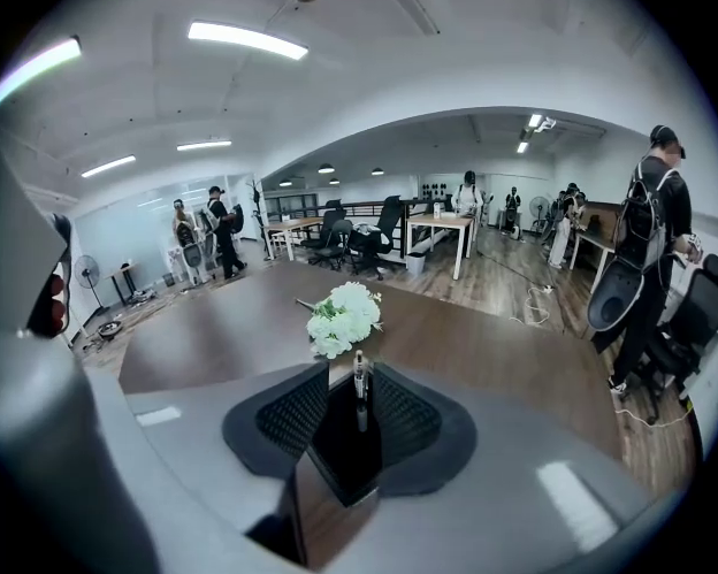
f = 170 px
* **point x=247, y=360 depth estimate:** 0.31 m
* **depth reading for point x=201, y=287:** 2.56 m
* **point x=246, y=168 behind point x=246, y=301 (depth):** 3.35 m
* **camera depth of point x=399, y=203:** 2.27 m
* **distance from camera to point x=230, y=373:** 0.28 m
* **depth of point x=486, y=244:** 3.53 m
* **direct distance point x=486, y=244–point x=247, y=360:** 4.69 m
